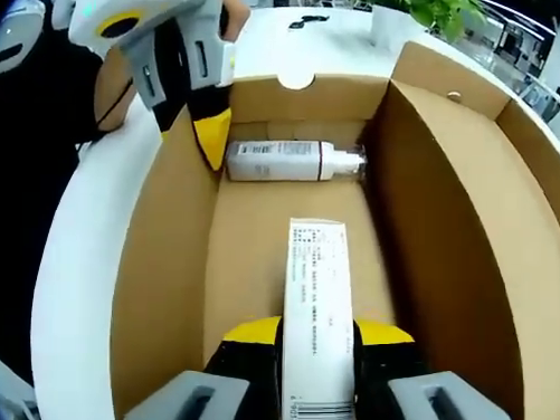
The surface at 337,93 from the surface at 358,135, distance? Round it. 2in
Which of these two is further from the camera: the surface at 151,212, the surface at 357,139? The surface at 357,139
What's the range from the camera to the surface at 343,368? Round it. 3in
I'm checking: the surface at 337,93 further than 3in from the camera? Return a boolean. True
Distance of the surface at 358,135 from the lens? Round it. 8in
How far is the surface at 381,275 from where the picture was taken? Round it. 6in
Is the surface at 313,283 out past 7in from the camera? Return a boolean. False
